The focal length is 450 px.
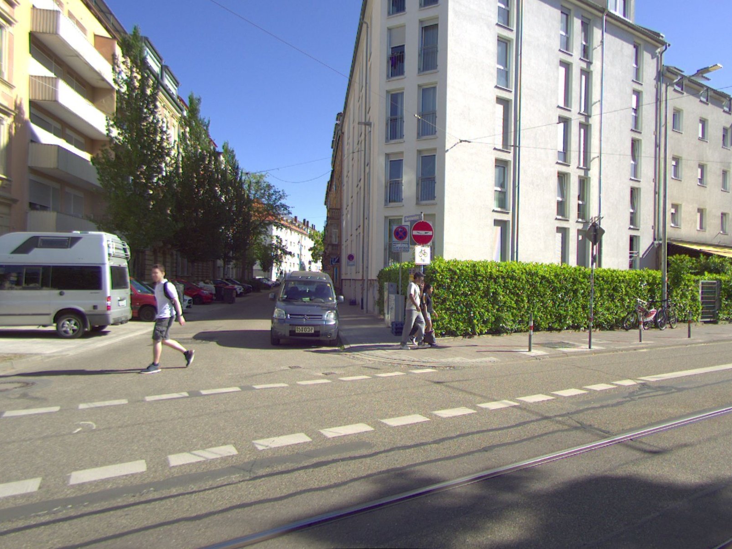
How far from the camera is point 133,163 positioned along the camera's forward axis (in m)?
19.3

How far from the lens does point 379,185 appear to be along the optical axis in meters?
20.1

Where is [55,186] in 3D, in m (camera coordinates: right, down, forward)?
(-15.00, -4.07, 22.44)

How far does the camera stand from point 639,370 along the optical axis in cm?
762

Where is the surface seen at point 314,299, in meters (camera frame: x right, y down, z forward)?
(-1.28, 0.61, 11.46)

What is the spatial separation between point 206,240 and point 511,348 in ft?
80.5

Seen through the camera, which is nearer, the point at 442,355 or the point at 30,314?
the point at 442,355

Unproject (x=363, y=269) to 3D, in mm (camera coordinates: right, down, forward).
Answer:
(-72, -243, 21417)

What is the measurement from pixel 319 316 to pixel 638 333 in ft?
31.1

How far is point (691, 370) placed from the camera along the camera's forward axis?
25.0 feet

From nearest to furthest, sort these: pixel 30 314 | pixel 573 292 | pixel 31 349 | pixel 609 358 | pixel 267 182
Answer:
pixel 609 358 → pixel 31 349 → pixel 30 314 → pixel 573 292 → pixel 267 182

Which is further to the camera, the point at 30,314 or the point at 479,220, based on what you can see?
the point at 479,220

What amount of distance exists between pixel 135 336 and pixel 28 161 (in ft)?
41.5

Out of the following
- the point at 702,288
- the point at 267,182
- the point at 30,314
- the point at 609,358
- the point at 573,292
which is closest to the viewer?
the point at 609,358

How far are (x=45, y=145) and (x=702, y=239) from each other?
120ft

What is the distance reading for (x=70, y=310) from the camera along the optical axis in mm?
12419

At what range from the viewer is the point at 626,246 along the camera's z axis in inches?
991

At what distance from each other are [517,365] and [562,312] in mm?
6547

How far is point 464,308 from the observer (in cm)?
1191

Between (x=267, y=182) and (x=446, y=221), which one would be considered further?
(x=267, y=182)

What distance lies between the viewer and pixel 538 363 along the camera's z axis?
8.43 metres

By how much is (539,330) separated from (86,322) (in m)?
12.7

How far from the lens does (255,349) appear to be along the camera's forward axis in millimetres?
9793
